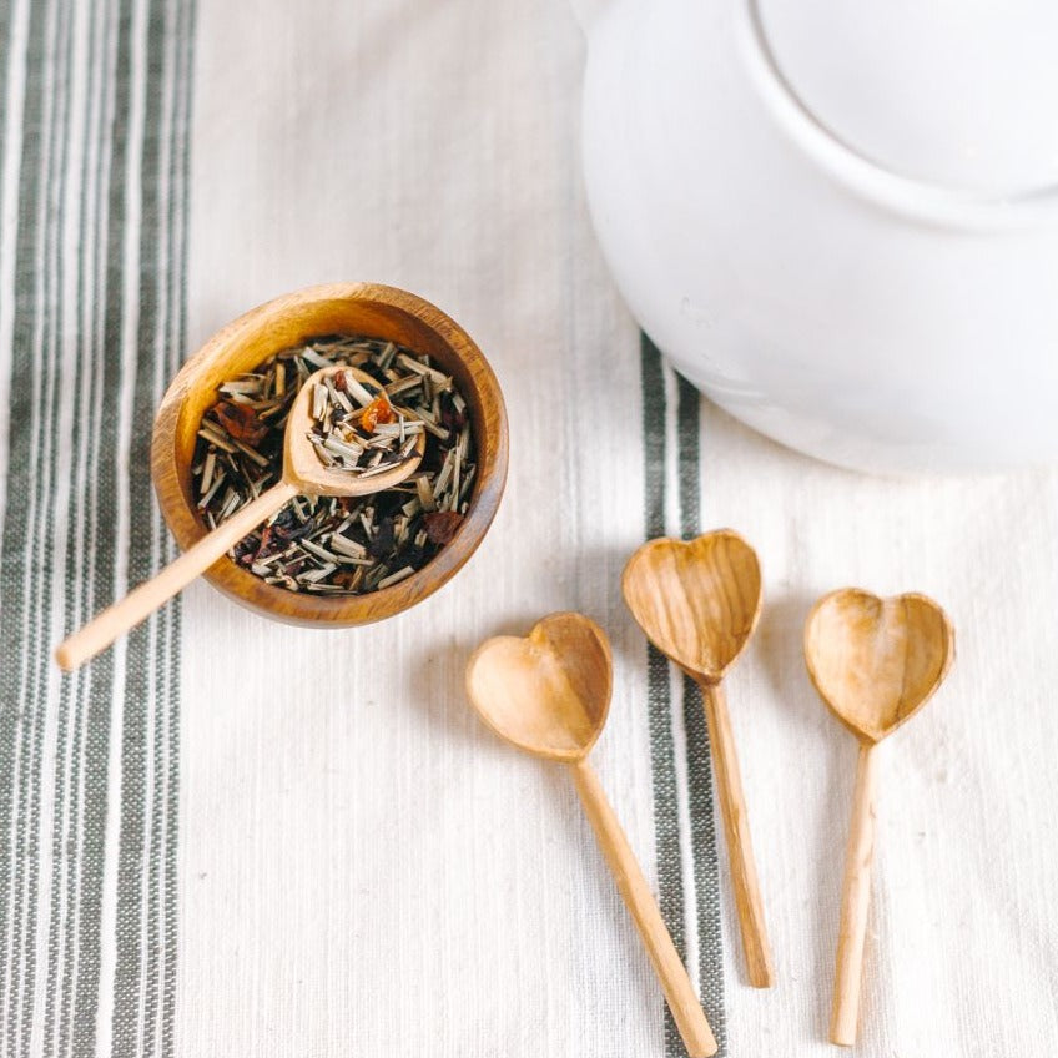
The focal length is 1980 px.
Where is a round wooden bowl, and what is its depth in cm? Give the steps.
Pixel: (293, 331)
Edges: (164, 515), (483, 358)
Size in the image = √((483 - 164)² + (515 - 358)²) = 356 px
True size ≈ 7.7 cm
Depth = focal length · true size / size in the image = 1980 · 7.7 / 356 = 42.8 cm
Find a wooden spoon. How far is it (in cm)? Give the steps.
Pixel: (868, 704)
Edges: (842, 1044), (880, 599)
Size in the image = √((880 - 842)² + (1044 - 599)²) = 447 px
True size ≈ 10.1 cm
Depth = focal length · true size / size in the image = 1980 · 10.1 / 447 = 44.7 cm
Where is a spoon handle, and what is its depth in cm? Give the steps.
Pixel: (855, 902)
Edges: (842, 1044), (870, 742)
Size in the image = √((870 - 842)² + (1044 - 742)²) = 303 px
True size ≈ 6.7 cm
Depth = focal length · true size / size in the image = 1980 · 6.7 / 303 = 43.8 cm
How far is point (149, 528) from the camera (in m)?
0.464
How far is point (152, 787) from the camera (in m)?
0.454
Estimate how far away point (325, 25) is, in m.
0.487
